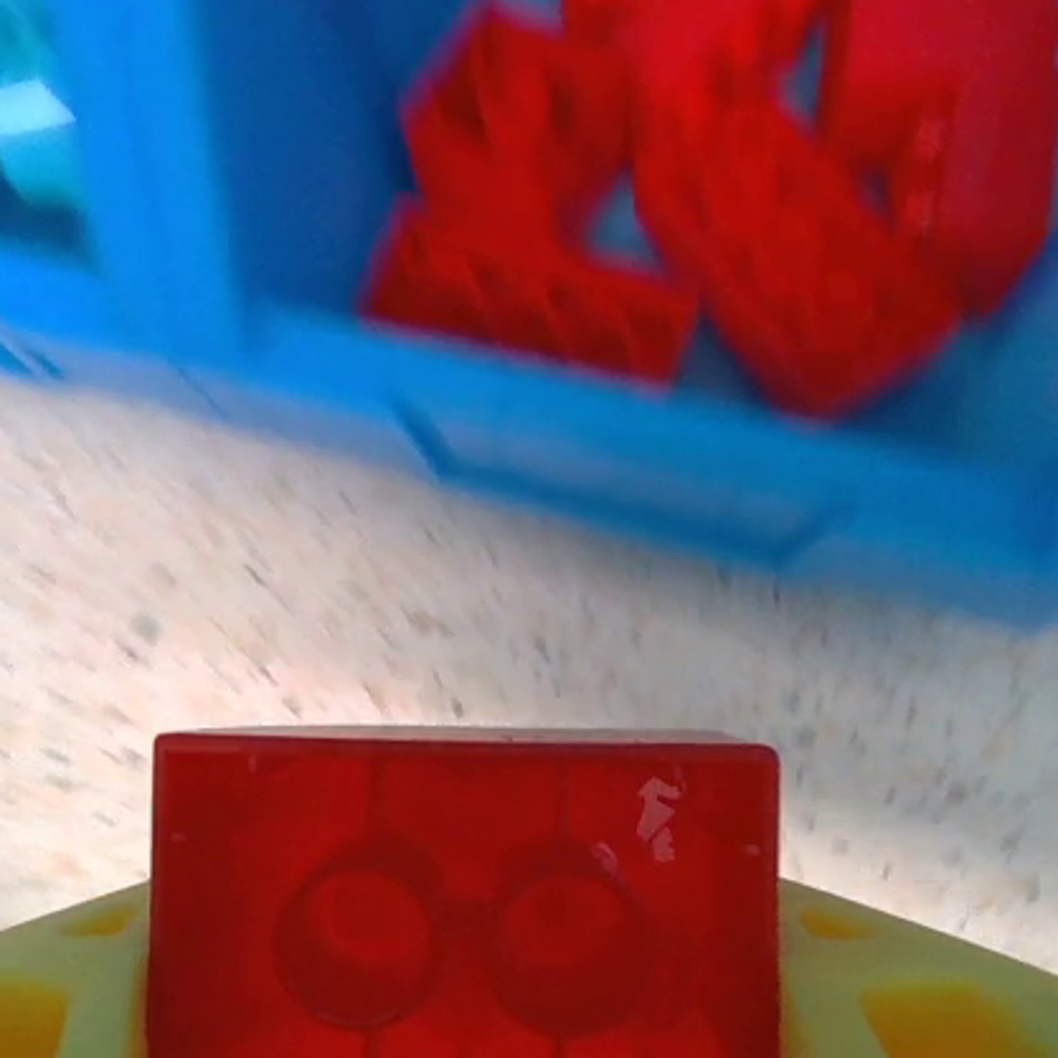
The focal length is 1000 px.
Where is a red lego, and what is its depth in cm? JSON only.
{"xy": [437, 950], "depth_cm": 7.2}
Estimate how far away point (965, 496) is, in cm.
14.5
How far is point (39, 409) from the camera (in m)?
0.238
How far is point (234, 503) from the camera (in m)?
0.225
